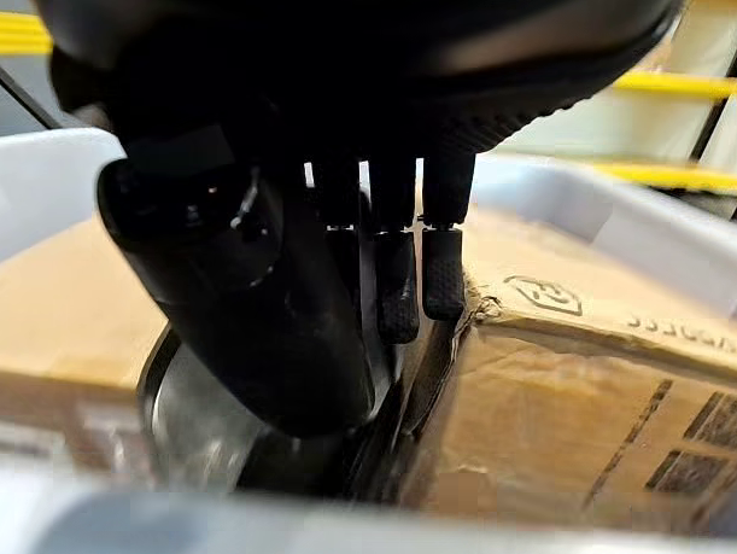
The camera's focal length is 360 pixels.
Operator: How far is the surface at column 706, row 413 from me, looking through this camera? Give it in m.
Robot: approximately 0.121m
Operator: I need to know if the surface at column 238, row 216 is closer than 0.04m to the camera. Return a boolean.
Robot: false
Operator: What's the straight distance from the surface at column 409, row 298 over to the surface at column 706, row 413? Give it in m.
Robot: approximately 0.108m
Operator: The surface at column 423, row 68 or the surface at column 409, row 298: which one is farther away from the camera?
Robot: the surface at column 409, row 298
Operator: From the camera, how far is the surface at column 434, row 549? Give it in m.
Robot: approximately 0.074m
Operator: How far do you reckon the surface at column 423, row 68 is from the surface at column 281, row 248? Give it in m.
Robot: approximately 0.035m
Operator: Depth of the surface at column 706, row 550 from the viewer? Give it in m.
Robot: approximately 0.073m
